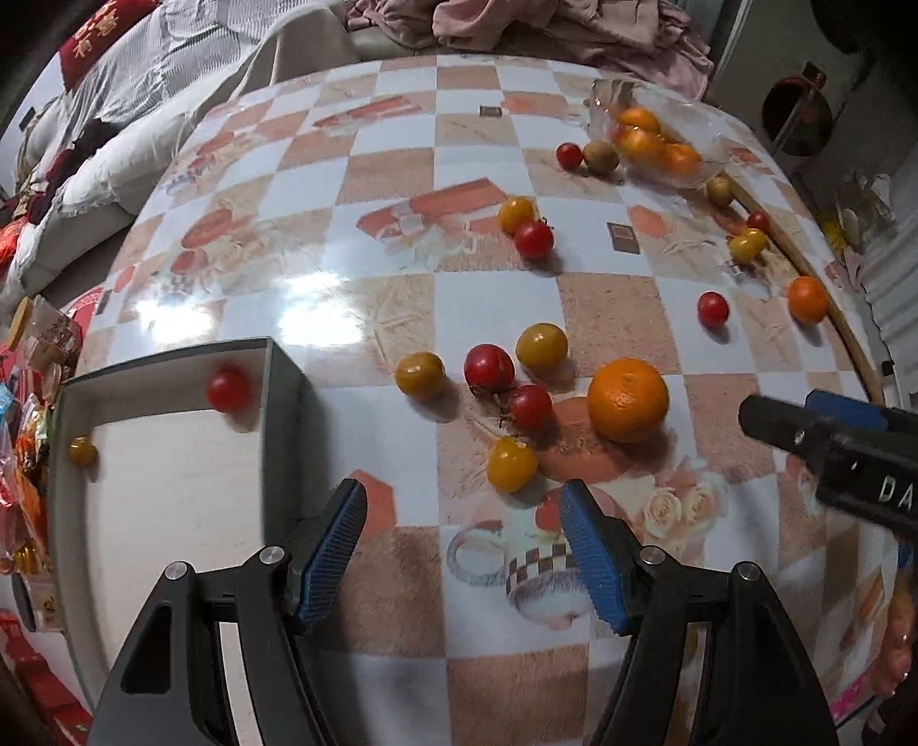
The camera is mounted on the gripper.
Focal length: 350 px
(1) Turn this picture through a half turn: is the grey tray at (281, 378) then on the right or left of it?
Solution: right
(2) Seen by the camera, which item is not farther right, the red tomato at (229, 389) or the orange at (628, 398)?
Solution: the red tomato
